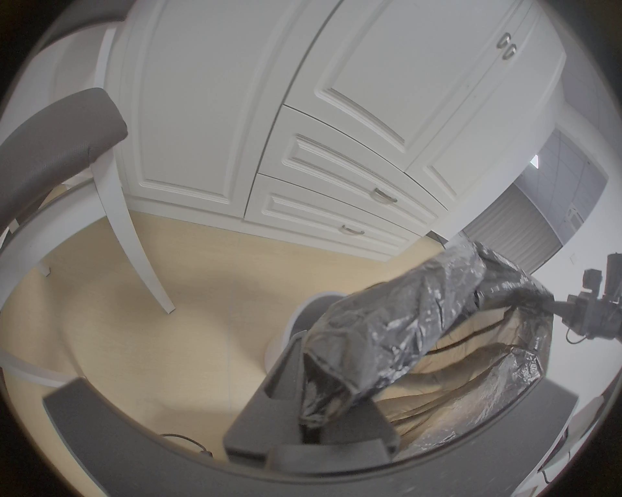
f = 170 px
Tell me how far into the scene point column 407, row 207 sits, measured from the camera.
about 57.8 centimeters

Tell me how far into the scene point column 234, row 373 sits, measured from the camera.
about 33.3 centimeters

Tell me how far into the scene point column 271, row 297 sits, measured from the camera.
about 50.9 centimeters

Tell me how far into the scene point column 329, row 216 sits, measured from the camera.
about 57.8 centimeters

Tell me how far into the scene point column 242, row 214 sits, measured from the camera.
about 51.8 centimeters

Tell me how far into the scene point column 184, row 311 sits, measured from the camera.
about 36.1 centimeters

